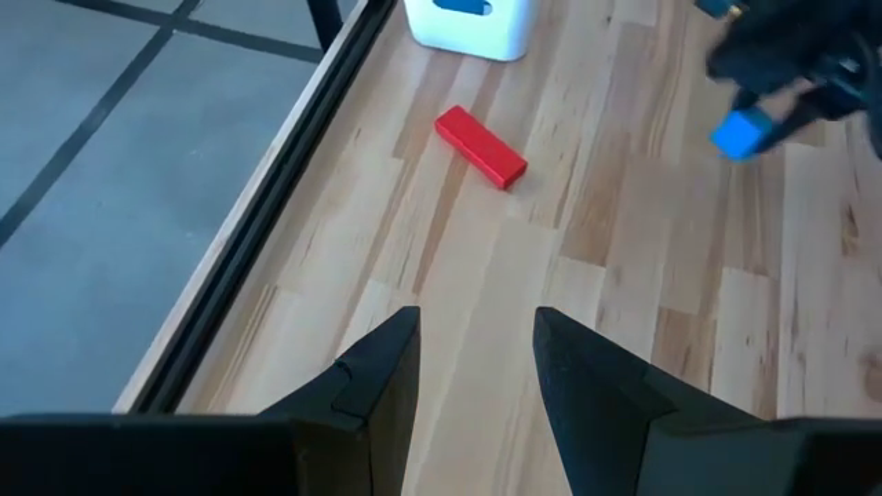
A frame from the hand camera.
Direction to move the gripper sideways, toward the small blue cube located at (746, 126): right.
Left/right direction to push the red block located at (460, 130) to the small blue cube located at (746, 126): right.
